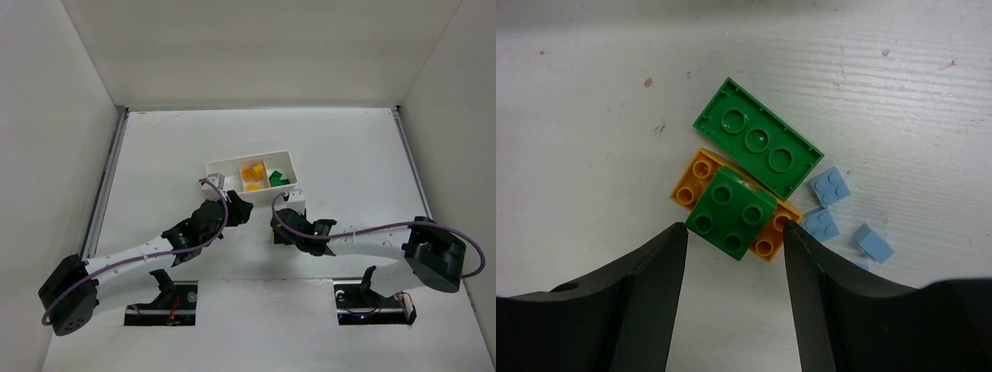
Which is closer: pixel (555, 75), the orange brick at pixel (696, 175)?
orange brick at pixel (696, 175)
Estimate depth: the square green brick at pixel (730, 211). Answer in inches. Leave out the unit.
5.5
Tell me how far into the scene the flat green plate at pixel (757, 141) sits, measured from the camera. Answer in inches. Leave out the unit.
6.3
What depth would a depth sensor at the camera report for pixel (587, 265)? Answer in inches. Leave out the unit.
7.8
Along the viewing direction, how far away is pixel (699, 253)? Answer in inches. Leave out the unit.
7.3
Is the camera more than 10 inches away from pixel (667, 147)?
no
